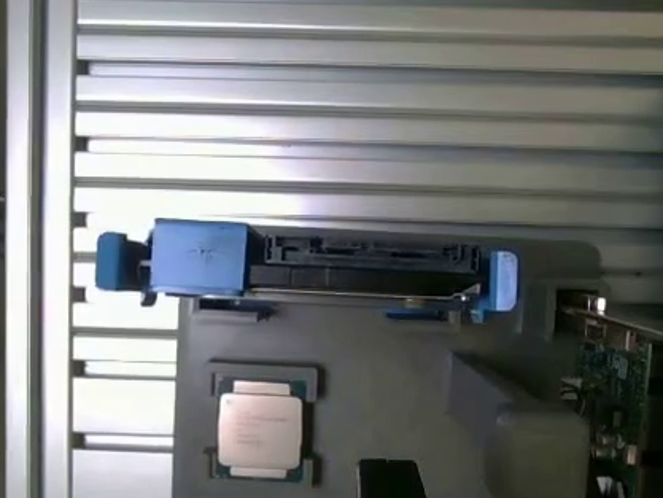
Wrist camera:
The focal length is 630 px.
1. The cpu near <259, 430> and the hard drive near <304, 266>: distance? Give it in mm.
approx. 159 millimeters
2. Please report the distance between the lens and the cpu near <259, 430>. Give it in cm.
approx. 30.7 centimeters
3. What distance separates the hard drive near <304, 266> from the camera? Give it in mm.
approx. 176 millimeters
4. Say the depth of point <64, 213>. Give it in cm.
approx. 33.6 centimeters
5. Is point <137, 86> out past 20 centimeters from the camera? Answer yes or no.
yes
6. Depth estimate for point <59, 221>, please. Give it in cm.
approx. 33.6 centimeters
